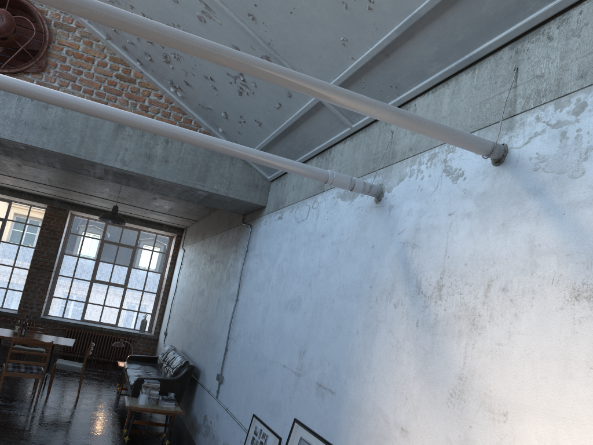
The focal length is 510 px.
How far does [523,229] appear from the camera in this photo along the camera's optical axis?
2.47 m

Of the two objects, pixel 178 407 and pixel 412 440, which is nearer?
pixel 412 440

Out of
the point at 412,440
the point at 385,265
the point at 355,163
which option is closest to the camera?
the point at 412,440

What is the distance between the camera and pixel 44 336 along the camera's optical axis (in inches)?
361

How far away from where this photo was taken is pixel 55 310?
555 inches

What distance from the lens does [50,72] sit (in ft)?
20.5

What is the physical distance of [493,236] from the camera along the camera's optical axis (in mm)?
2659

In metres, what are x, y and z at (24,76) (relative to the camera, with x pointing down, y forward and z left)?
(-1.75, 6.15, 3.26)

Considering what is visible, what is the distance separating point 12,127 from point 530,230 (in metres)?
5.75

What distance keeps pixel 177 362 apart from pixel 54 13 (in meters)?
5.40

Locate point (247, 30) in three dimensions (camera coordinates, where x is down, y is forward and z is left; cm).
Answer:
(-162, 434, 41)

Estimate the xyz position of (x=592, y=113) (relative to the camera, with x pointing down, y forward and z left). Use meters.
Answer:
(-0.48, 2.25, -1.30)

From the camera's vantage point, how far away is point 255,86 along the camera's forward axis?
16.8ft

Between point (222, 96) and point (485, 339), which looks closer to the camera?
point (485, 339)

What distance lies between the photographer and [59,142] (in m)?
6.11

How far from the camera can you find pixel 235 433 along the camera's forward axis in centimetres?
587

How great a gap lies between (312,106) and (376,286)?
1909 millimetres

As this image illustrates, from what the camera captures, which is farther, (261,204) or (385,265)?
(261,204)

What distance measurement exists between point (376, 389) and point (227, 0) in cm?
322

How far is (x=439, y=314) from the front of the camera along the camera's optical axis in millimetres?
2920

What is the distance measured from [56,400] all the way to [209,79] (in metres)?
6.13

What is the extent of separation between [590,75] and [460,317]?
1.32 m

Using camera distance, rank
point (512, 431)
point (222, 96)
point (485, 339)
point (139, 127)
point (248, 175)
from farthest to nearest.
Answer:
point (248, 175)
point (222, 96)
point (139, 127)
point (485, 339)
point (512, 431)
